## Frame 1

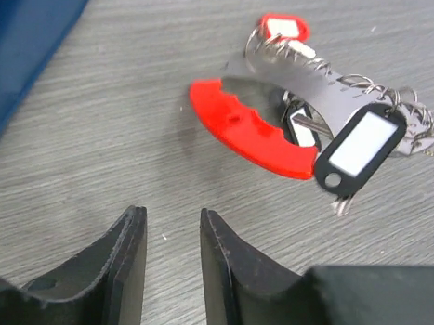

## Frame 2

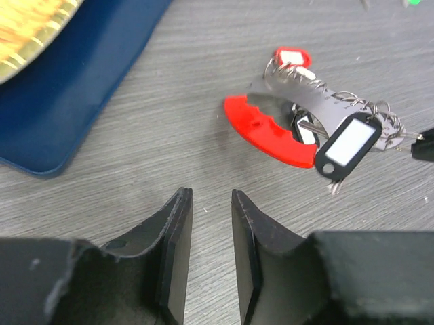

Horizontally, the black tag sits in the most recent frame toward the right.
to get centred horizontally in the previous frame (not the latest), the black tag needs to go left.
